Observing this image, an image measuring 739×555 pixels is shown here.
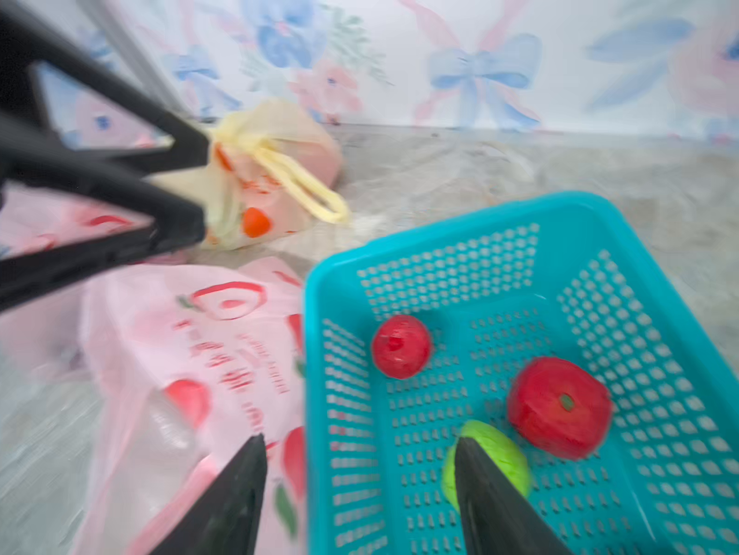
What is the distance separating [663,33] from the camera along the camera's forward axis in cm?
32.3

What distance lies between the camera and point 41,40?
4.42 inches

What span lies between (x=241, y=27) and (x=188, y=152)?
48.5cm

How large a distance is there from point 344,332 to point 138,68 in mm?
741

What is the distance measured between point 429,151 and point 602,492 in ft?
1.369

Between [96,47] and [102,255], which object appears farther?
[96,47]

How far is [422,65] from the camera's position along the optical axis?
438 millimetres

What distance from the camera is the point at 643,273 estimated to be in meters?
0.211

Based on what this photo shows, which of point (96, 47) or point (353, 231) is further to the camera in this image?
point (96, 47)

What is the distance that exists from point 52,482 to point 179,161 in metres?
0.459

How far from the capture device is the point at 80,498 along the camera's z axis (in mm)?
352

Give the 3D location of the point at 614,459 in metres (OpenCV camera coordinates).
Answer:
(0.196, 0.135, 0.248)

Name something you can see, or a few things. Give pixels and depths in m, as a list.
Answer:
- green apple [505,455]: 0.236 m
- yellow bag [274,177]: 0.377 m

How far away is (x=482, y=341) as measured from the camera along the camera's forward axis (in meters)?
0.321

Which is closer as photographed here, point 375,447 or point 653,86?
point 375,447

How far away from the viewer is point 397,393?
31.8 centimetres

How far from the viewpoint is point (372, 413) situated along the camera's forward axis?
1.004ft

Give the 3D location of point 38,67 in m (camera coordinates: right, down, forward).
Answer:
(-0.126, -0.075, 0.118)
